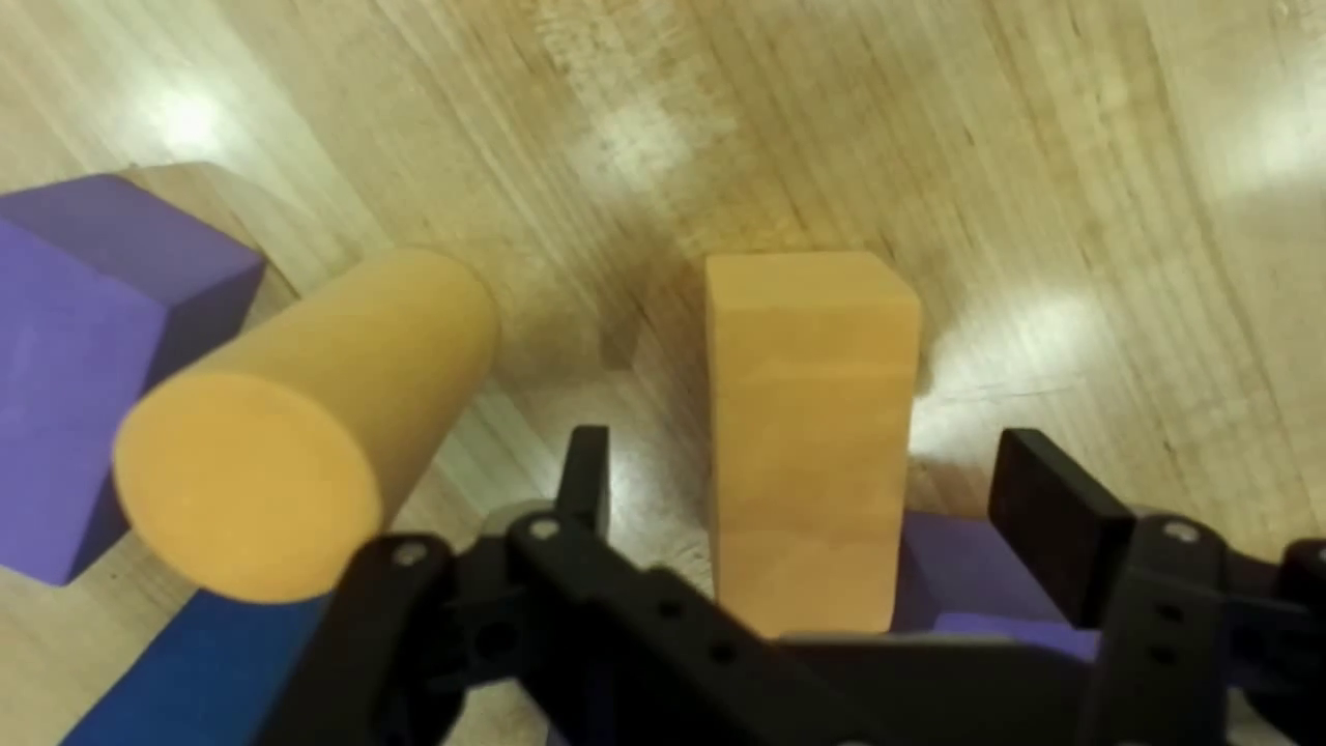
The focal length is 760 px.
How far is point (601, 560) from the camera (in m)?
0.107
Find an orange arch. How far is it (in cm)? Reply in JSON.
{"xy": [813, 446], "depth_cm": 14.6}
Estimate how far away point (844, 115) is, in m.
0.161
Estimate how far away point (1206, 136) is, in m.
0.161
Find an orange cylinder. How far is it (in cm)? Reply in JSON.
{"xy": [310, 435], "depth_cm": 10.5}
